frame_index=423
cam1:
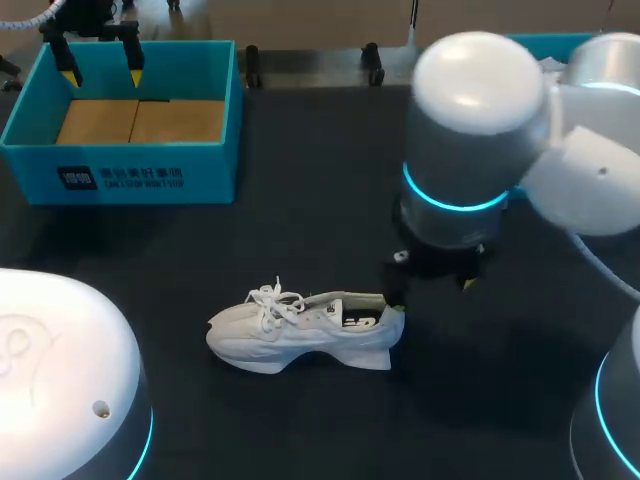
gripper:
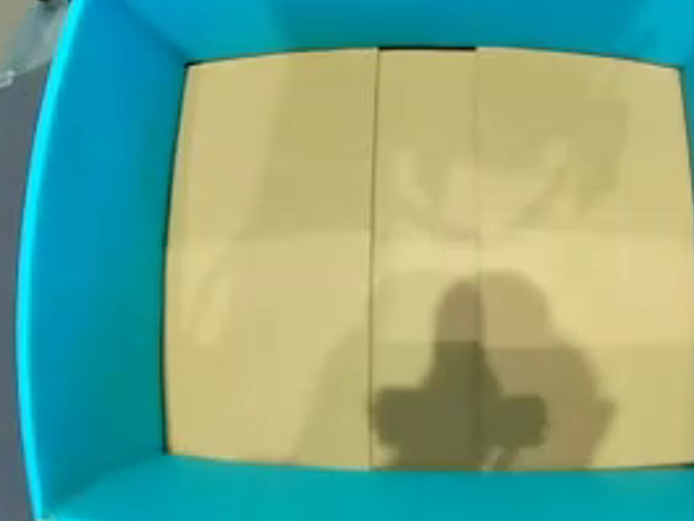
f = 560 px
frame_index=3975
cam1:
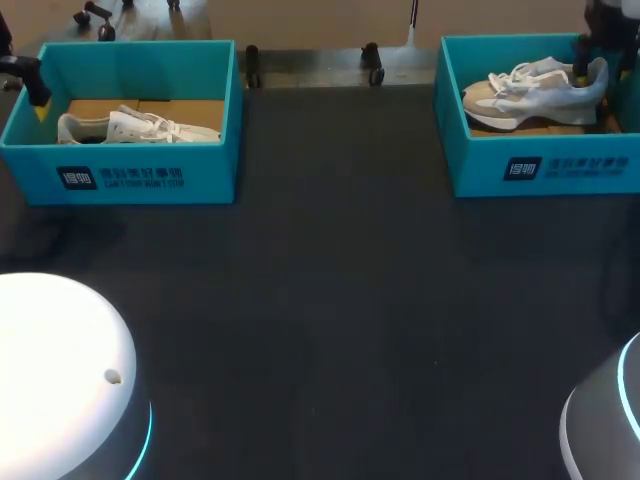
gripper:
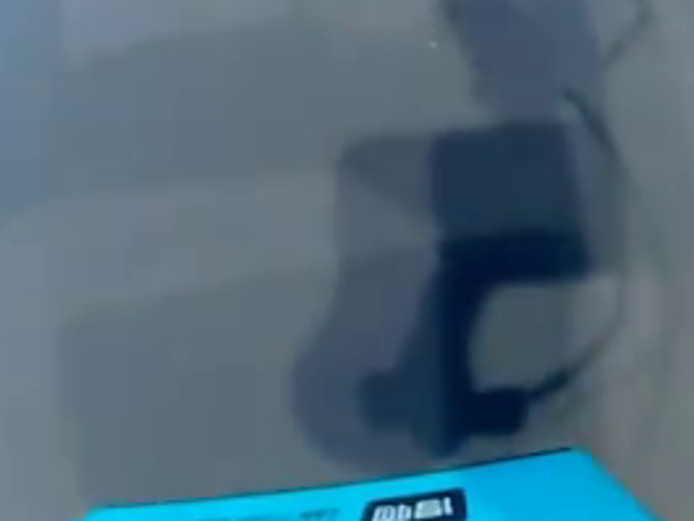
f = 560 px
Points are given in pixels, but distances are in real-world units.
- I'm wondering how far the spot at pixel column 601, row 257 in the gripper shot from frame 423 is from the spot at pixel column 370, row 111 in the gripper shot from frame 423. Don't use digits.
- eighteen centimetres
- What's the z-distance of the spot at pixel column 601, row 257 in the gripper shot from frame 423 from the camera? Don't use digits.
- thirty-two centimetres
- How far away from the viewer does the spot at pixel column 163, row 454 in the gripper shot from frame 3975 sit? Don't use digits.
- thirty-seven centimetres
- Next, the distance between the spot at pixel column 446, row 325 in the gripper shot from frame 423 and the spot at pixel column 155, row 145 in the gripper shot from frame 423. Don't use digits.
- twenty-three centimetres
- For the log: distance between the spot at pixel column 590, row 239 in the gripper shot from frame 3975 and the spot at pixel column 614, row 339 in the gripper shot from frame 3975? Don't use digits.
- seven centimetres
